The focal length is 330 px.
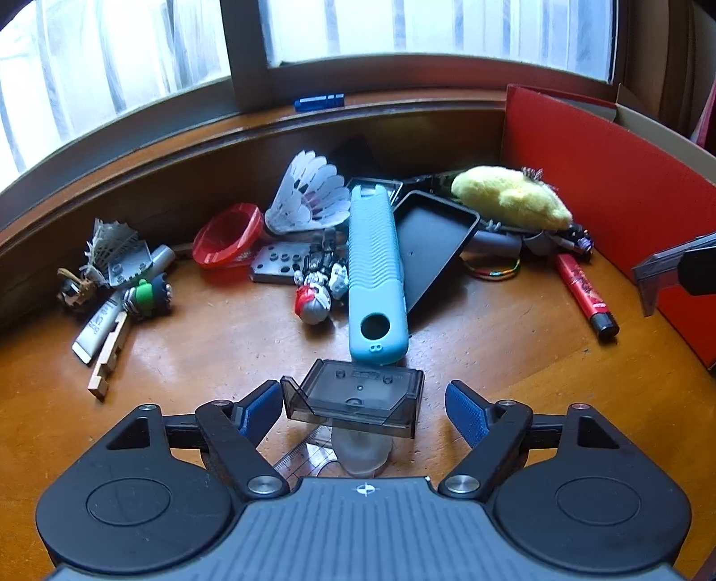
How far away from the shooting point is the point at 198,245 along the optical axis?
265 mm

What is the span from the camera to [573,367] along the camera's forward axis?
0.180m

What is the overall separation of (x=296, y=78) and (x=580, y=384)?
0.408 meters

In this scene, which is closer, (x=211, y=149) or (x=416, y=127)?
(x=211, y=149)

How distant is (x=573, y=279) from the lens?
0.727 ft

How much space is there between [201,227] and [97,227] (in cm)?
11.0

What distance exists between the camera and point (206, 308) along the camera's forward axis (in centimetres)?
23.9

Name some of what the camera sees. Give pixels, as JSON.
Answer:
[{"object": "smoky clear tray", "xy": [353, 397]}]

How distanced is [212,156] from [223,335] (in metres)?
0.168

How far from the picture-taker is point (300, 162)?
241 mm

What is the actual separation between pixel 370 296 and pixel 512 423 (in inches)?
5.05

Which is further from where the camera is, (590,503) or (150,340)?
(150,340)

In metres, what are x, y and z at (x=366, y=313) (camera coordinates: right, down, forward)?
(0.001, 0.005, 0.195)

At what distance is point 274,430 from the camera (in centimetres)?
16.9

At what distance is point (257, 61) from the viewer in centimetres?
28.9

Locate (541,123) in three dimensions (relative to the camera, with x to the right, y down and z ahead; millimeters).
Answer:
(182, -188, 272)

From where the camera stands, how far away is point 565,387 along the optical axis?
0.561 ft

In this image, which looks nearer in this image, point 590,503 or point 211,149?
point 590,503
